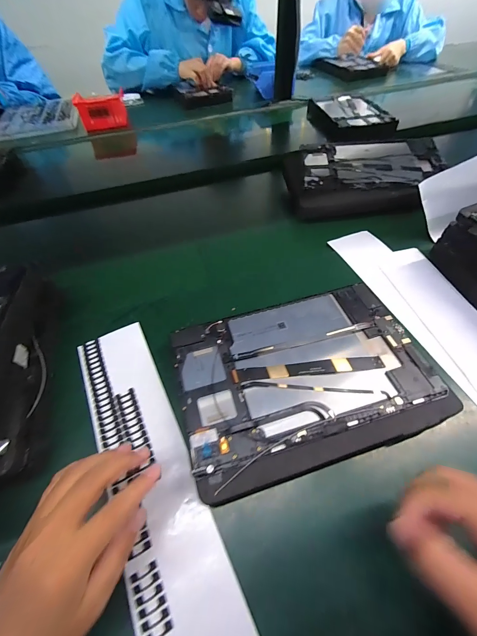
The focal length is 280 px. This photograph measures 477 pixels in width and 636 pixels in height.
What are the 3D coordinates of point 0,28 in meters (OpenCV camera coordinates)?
(-0.723, -0.879, 0.845)

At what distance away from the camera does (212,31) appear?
0.926 metres

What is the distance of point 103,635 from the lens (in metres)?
0.195

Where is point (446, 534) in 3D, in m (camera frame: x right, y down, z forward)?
(0.110, 0.115, 0.147)

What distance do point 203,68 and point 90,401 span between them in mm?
993

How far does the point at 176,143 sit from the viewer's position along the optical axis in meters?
1.194

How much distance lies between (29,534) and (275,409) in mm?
190

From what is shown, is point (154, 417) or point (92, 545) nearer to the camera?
point (92, 545)

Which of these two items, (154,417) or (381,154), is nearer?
(154,417)

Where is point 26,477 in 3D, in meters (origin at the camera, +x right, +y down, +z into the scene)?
(-0.180, 0.136, 0.236)

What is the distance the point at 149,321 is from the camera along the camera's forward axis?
13.91 inches

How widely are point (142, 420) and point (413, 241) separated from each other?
447mm

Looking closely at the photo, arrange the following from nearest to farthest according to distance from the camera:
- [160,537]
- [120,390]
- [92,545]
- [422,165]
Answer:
[92,545]
[160,537]
[120,390]
[422,165]

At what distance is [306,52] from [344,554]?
56.73 inches

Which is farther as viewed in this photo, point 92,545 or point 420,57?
point 420,57

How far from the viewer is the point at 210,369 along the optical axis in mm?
281

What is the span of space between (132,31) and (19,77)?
401mm

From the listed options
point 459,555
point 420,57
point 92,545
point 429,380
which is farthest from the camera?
point 420,57

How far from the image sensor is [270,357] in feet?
0.947

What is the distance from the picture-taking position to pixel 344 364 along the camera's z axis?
0.276 meters

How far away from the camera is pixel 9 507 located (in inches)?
9.06

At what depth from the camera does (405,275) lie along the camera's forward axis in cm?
38.1

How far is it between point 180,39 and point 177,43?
0.043ft
